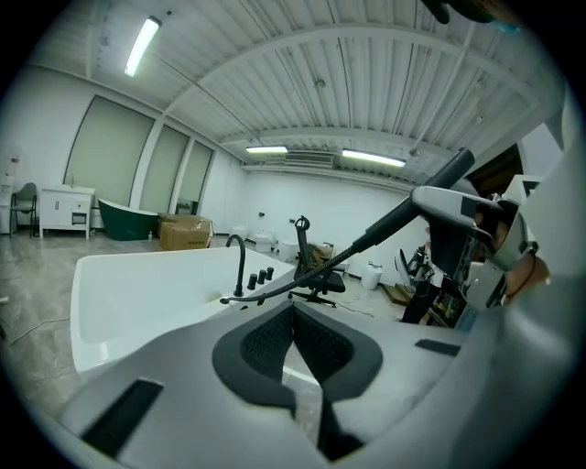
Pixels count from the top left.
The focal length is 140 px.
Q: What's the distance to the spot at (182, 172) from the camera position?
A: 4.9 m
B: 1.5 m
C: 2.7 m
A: C
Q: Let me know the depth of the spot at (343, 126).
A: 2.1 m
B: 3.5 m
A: A
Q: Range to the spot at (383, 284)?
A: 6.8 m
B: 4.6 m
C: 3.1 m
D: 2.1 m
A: C
